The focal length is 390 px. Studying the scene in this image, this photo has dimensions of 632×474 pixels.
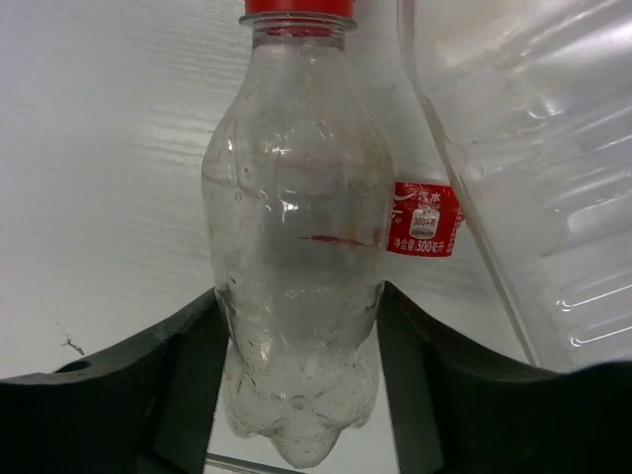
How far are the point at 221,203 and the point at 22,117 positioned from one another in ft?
0.364

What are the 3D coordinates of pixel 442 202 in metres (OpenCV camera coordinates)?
(0.048, -0.014, 0.149)

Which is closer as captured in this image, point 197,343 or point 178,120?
point 197,343

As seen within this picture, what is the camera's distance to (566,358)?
0.176 m

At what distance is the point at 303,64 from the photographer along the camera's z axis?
10.7 cm

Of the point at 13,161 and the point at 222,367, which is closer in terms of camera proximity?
the point at 222,367

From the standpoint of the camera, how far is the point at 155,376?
3.00 inches

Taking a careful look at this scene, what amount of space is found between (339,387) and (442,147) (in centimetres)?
9.4

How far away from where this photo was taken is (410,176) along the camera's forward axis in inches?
5.95

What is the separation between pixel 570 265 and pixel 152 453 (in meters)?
0.157

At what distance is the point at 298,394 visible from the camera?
0.128m

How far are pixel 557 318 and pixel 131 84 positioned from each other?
0.198 m

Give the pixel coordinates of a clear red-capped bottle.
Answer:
[297,248]

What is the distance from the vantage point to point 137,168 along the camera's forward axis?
162 millimetres

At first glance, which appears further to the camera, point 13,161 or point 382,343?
point 13,161

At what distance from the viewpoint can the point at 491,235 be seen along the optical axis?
15.5 cm

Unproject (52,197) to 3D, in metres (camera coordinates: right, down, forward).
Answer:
(-0.119, -0.019, 0.173)

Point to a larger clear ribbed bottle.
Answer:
(533, 148)

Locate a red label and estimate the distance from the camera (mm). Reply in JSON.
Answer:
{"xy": [425, 220], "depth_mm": 152}

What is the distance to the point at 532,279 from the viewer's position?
0.525 feet
